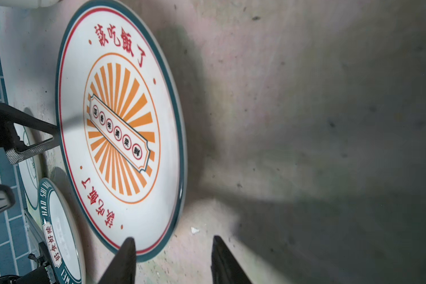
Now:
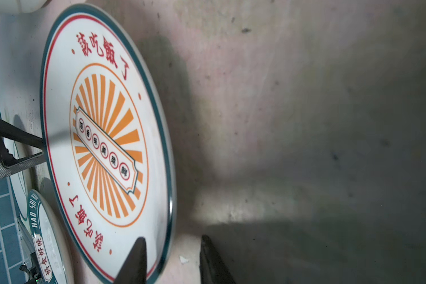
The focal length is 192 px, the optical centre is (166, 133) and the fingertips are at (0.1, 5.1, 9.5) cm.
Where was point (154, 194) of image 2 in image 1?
[165, 170]
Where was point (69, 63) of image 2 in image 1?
[85, 53]
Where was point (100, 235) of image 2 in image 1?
[111, 213]
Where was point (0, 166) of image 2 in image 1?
[13, 151]
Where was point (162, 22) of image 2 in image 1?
[178, 12]
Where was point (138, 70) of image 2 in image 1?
[155, 57]
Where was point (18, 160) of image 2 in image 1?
[29, 146]
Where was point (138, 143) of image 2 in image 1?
[151, 124]
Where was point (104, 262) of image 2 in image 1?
[115, 236]
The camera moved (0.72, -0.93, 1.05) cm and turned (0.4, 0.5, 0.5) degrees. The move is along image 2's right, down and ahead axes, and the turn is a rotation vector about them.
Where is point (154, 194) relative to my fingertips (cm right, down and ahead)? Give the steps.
Same point in image 1: (165, 170)
Lens distortion: small, but non-square pixels can throw off triangulation
Depth by eye ≈ 10.1 cm
Right of the camera ≈ -0.7 cm
Down from the camera ≈ 3.0 cm
Offset = (right, down, depth) − fingertips = (-0.7, 3.0, 10.1) − (0.1, 5.1, 9.5) = (-0.8, -2.1, 0.6) cm
Would the fingertips close on that exact spot? maybe
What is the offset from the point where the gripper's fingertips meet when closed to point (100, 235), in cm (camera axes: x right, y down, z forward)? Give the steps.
Same point in image 1: (111, 213)
Lens distortion: small, but non-square pixels can throw off triangulation
Depth by eye ≈ 16.2 cm
Right of the camera ≈ -5.7 cm
Down from the camera ≈ 8.0 cm
Offset = (right, down, depth) − fingertips = (-5.7, 8.0, 16.2) − (0.1, 5.1, 9.5) = (-5.8, 2.9, 6.7) cm
Would the fingertips close on that exact spot? no
